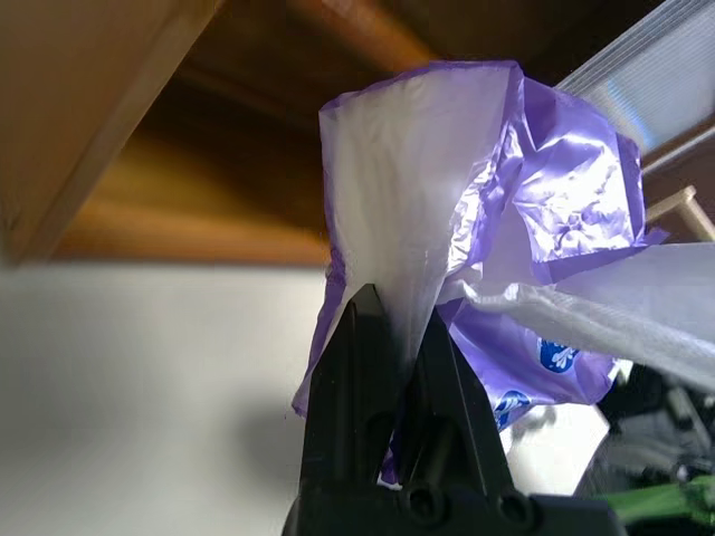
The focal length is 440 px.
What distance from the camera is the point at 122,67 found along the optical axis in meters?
0.14

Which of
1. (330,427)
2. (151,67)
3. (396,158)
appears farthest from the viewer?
(151,67)

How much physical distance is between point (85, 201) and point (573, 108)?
176mm

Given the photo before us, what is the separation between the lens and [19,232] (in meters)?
0.18

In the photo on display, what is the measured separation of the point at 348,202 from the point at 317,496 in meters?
0.07

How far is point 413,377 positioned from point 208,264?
205 millimetres

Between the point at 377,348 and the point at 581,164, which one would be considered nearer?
the point at 377,348

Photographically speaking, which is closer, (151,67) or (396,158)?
(396,158)

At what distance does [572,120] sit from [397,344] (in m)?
0.09

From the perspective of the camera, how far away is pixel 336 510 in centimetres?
5.5

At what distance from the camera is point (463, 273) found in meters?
0.09

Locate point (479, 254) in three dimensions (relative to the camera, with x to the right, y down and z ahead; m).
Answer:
(0.026, -0.003, 0.095)

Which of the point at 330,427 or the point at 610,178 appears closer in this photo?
the point at 330,427

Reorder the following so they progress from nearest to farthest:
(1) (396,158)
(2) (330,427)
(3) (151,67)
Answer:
1. (2) (330,427)
2. (1) (396,158)
3. (3) (151,67)

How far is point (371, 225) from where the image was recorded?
10.3 cm

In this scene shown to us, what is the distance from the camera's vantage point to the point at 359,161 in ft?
0.35

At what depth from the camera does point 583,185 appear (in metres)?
0.13

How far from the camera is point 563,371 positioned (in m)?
0.12

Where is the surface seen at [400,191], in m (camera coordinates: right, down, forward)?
(0.009, -0.017, 0.095)

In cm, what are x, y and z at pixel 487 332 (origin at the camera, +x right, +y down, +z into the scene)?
(3.2, 1.6, 10.9)

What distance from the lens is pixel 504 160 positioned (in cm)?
9.7

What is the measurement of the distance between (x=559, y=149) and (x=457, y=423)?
0.292 feet

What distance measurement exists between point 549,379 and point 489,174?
6.5 centimetres
